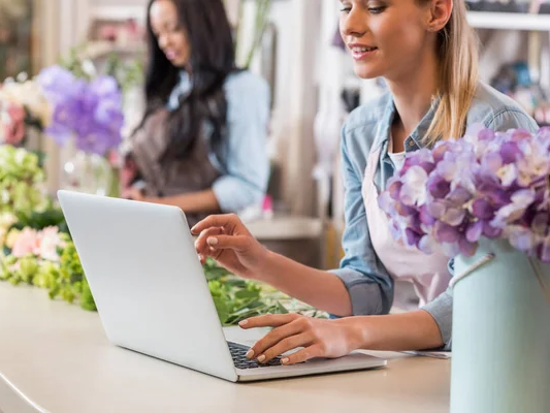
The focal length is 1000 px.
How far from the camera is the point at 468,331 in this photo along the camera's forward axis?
3.35 ft

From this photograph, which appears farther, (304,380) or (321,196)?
(321,196)

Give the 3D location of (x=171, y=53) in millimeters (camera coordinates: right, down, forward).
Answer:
(-336, -499, 3262)

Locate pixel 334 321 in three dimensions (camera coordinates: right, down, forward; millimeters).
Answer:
(81, 156, 1356)

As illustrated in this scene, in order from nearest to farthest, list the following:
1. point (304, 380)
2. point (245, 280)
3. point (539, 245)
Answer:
point (539, 245) → point (304, 380) → point (245, 280)

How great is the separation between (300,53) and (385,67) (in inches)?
115

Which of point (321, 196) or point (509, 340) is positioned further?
point (321, 196)

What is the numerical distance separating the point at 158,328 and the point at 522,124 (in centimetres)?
63

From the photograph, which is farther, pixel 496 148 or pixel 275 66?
pixel 275 66

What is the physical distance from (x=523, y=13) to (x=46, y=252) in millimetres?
2377

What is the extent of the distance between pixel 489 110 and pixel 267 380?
0.57 m

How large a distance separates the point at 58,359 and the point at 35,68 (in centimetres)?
359

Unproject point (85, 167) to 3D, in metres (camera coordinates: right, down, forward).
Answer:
(-0.55, -0.11, 2.91)

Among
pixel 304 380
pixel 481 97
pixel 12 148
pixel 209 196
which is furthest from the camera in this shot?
pixel 209 196

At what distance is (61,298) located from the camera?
1901 millimetres

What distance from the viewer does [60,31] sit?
470 centimetres

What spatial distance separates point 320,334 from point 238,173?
2070 mm

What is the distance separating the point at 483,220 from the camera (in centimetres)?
93

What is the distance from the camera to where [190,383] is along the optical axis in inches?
47.9

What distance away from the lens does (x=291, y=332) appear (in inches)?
51.0

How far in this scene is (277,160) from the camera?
186 inches

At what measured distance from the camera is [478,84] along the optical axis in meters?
1.59

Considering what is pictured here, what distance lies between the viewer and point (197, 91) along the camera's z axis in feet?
10.8
